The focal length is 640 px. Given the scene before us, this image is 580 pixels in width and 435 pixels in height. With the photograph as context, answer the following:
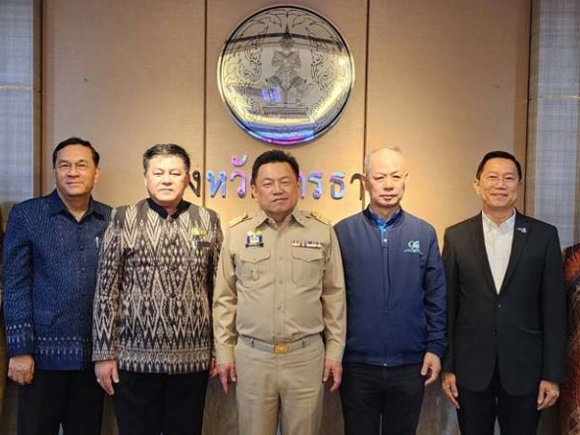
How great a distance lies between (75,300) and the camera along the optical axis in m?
2.95

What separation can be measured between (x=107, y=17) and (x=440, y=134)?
195 cm

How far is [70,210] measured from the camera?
302cm

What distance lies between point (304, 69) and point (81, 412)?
213 centimetres

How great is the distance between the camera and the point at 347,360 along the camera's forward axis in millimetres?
2999

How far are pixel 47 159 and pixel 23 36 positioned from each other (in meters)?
0.66

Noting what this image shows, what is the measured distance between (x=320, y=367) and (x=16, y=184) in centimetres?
187

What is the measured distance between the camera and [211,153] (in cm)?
352

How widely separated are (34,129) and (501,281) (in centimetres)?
251

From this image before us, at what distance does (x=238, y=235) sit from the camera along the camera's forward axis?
2.93 metres

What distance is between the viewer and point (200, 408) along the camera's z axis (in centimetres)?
297

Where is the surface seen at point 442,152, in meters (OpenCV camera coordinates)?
(0.85, -0.36, 3.58)

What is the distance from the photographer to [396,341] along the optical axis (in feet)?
9.68

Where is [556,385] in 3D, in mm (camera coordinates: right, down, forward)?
(1257, 792, 3043)

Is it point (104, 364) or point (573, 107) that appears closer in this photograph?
point (104, 364)

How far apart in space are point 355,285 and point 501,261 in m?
0.71

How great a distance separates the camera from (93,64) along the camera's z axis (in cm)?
348

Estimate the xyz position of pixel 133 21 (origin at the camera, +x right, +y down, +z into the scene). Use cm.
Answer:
(-86, -108, 349)

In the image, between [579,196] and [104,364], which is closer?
[104,364]

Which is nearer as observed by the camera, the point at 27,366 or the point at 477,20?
the point at 27,366

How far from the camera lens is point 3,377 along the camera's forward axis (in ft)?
10.2
